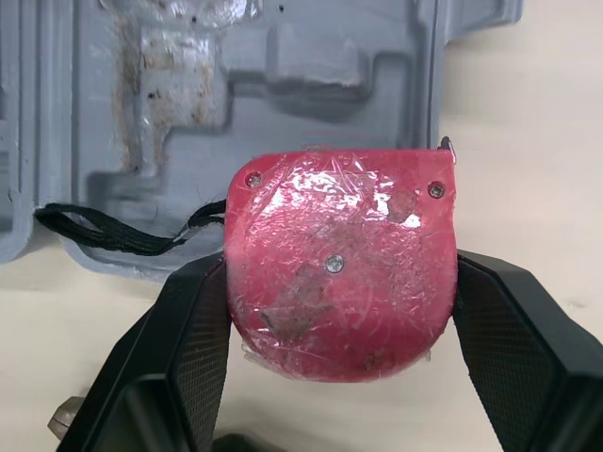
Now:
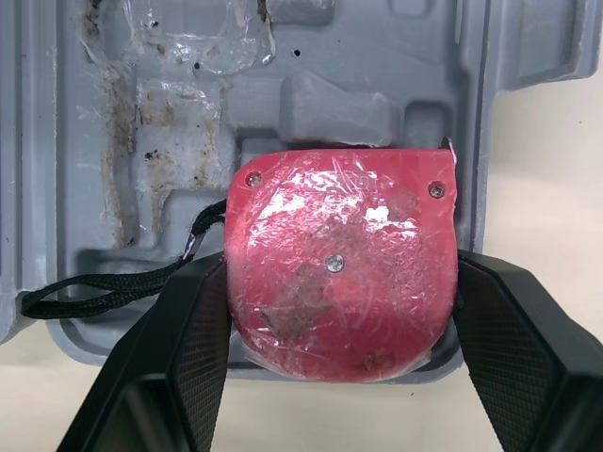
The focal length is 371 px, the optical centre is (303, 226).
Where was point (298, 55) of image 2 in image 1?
[282, 10]
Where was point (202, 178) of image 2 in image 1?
[198, 116]
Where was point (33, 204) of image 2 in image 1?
[50, 131]
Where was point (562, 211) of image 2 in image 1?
[505, 153]
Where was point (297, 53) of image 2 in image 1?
[281, 8]
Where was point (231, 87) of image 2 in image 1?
[224, 35]
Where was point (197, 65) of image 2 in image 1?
[194, 18]
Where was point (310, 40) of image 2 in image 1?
out of view
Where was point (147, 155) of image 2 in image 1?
[150, 95]
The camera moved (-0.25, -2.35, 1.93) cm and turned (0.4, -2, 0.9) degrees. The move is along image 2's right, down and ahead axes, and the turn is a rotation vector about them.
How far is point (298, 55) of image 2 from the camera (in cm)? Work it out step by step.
In image 1: (282, 10)
Lens distortion: small
With the camera's turn undone = (282, 10) rotated by (-0.4, 2, -0.9) degrees = (292, 14)
Disparity in y = 14 - 55 = -41 px
Pixels from centre = 14 - 226 = -212 px
Depth = (focal length × move down - pixels from centre × move ahead) / disparity = (371 × (-2.35) - (-212) × 1.93) / (-41) = (-871.85 - (-409.16)) / (-41) = -462.69 / (-41) = 11.3 cm
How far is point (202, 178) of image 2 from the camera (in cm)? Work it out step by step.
In image 1: (198, 116)
Lens distortion: small
With the camera's turn undone = (198, 116) rotated by (-0.4, 2, -0.9) degrees = (210, 121)
Disparity in y = 121 - 178 = -57 px
Pixels from centre = 121 - 226 = -105 px
Depth = (focal length × move down - pixels from centre × move ahead) / disparity = (371 × (-2.35) - (-105) × 1.93) / (-57) = (-871.85 - (-202.65)) / (-57) = -669.2 / (-57) = 11.7 cm
